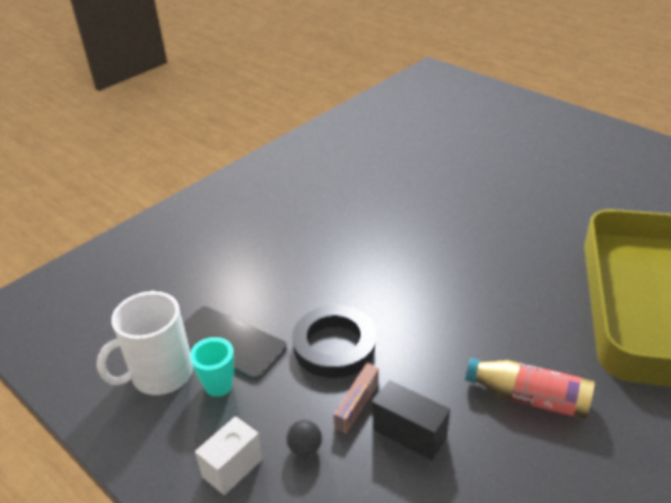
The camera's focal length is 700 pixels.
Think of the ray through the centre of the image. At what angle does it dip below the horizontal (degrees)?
39°

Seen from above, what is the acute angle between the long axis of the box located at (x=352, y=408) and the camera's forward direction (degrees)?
31°

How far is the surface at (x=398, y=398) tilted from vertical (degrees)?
90°

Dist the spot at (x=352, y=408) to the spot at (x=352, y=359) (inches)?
3 in

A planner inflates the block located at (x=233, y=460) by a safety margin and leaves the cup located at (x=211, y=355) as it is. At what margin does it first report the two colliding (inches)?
3 in

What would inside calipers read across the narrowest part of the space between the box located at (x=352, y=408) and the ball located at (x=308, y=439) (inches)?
1 in

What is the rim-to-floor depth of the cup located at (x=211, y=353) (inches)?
2 in

